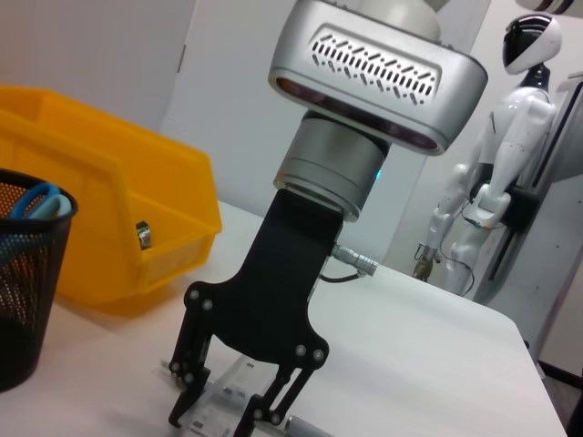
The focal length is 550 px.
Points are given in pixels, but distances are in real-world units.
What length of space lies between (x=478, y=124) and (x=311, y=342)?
7.681 ft

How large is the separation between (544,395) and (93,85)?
1.975ft

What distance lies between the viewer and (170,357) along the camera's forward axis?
1.309ft

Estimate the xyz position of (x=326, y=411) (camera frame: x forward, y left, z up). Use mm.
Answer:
(400, -29, -137)

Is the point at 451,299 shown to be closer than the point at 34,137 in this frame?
No

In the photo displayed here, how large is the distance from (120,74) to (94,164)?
0.368 meters

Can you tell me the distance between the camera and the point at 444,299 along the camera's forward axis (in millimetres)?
753

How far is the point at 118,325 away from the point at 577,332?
9.196 feet

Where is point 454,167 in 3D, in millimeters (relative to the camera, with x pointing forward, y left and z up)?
(2492, -753, 236)

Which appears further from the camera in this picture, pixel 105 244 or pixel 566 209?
pixel 566 209

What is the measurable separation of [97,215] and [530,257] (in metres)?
1.870

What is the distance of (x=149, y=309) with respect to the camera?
45.5 cm

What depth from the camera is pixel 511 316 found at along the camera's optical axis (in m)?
2.041

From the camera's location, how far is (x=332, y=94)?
9.71 inches

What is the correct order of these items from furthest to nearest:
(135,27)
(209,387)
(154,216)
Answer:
(135,27) → (154,216) → (209,387)

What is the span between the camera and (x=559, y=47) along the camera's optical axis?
1.884 metres

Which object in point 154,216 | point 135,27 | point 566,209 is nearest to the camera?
point 154,216

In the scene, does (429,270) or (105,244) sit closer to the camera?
(105,244)

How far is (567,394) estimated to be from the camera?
104.10 inches

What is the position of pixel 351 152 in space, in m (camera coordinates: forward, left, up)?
(0.282, -0.033, 0.035)

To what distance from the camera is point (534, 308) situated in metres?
2.016

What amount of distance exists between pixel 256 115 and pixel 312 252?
572 mm

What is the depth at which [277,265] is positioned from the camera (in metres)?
0.296
